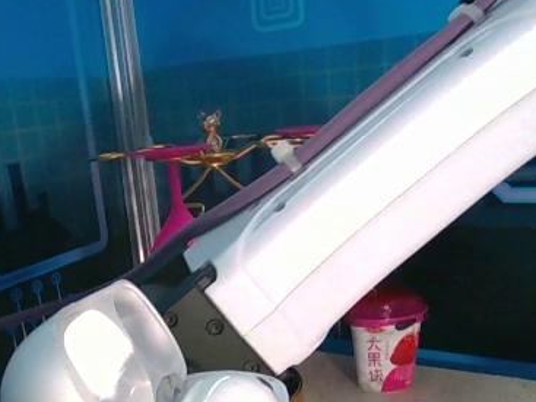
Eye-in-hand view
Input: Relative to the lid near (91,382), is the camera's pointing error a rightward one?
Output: yes
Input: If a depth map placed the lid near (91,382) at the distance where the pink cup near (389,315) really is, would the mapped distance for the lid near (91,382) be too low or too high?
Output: too high
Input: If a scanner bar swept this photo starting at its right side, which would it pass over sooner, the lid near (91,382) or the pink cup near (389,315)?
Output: the pink cup
